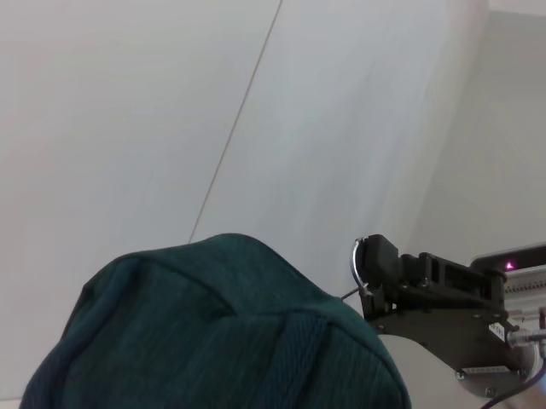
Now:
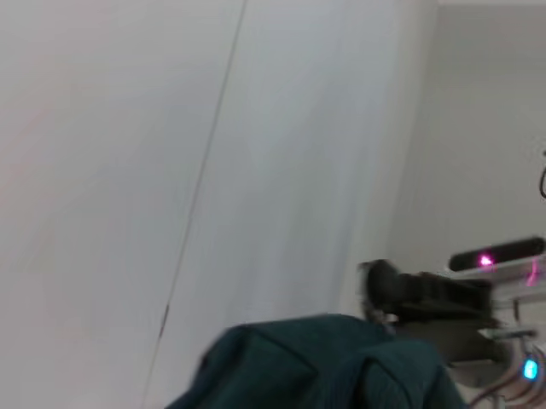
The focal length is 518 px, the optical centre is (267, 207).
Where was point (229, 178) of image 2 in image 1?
[258, 149]
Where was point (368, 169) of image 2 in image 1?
[401, 167]
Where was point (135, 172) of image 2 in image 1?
[161, 124]
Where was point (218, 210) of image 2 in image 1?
[243, 181]
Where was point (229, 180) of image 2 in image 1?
[259, 151]
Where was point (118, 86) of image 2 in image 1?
[155, 26]
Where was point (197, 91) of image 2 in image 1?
[238, 49]
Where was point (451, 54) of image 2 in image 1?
[502, 61]
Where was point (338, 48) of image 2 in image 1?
[388, 32]
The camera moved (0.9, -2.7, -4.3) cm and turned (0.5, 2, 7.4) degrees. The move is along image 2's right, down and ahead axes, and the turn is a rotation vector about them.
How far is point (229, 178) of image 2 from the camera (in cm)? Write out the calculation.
Same point in image 1: (258, 149)
Lens distortion: small
Corrected for the turn = (258, 149) rotated by (-0.5, -2, -7.4) degrees = (233, 156)
Disparity in y = 156 − 178 = -22 px
Pixels from centre = 156 − 207 = -51 px
Depth = (focal length × move down − pixels from centre × move ahead) ÷ disparity = (518 × (-2.7) − (-51) × (-4.3)) ÷ (-22) = (-1398.6 − 219.3) ÷ (-22) = -1617.9 ÷ (-22) = 73.5 cm
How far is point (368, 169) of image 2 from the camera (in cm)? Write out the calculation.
Same point in image 1: (401, 167)
Lens distortion: small
Corrected for the turn = (401, 167) rotated by (-0.5, -2, -7.4) degrees = (376, 156)
Disparity in y = 156 − 169 = -13 px
Pixels from centre = 156 − 207 = -51 px
Depth = (focal length × move down − pixels from centre × move ahead) ÷ disparity = (518 × (-2.7) − (-51) × (-4.3)) ÷ (-13) = (-1398.6 − 219.3) ÷ (-13) = -1617.9 ÷ (-13) = 124.5 cm
